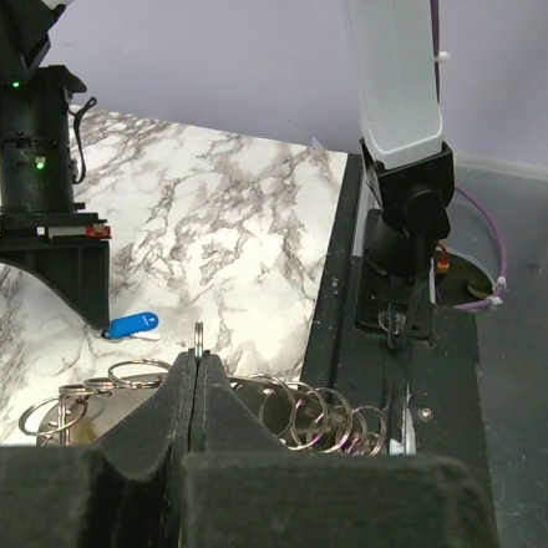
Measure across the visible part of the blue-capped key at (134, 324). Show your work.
True size ≈ 4.7 cm
Endpoints: (107, 330), (158, 319)
Apparent size = √((158 − 107)² + (330 − 319)²) = 52 px
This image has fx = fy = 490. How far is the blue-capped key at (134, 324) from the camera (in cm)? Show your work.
Depth = focal length × true size / apparent size = 490 × 4.7 / 52 = 44.3 cm
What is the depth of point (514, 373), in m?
0.432
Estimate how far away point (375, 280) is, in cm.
49.8
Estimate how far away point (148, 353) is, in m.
0.430
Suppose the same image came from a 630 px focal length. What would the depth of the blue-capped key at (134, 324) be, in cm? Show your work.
Depth = focal length × true size / apparent size = 630 × 4.7 / 52 = 56.9 cm
